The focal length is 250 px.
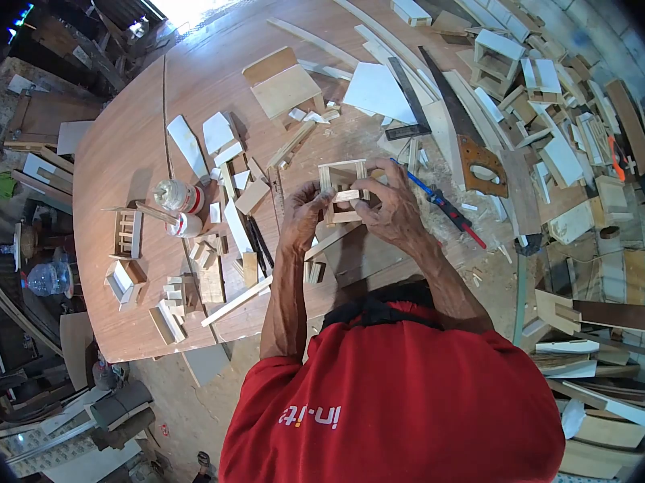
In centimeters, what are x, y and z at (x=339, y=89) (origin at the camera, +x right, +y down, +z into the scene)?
(4.6, -40.6, 56.8)

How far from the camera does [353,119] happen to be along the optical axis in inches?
22.15

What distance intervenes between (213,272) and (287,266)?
0.312m

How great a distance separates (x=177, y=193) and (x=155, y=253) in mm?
268

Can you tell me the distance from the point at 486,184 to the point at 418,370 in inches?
17.00

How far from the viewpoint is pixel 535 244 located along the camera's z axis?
1.108 meters

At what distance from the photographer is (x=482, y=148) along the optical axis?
460mm

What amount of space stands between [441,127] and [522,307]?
4.411 feet

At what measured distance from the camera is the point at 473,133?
1.535 ft

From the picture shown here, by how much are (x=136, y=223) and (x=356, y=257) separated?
2.276 ft

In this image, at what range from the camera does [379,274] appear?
53.5 cm

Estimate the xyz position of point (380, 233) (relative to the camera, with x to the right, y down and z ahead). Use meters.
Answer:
(0.086, -0.012, 0.360)

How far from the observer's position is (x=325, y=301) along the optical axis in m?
0.558

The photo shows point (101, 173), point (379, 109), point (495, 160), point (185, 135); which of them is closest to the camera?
point (495, 160)

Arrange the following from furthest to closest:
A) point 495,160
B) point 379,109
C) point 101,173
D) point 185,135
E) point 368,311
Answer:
1. point 101,173
2. point 185,135
3. point 379,109
4. point 495,160
5. point 368,311

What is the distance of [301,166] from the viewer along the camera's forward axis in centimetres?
57.6

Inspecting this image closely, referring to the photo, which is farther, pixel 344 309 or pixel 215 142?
pixel 215 142

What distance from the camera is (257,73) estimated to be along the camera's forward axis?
47.4cm

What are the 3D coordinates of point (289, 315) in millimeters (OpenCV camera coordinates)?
(-53, 120, 390)

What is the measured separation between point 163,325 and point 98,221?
0.631 meters

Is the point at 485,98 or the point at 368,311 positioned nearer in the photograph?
the point at 368,311

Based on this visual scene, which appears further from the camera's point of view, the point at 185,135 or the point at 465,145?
the point at 185,135

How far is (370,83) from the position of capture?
0.529 metres
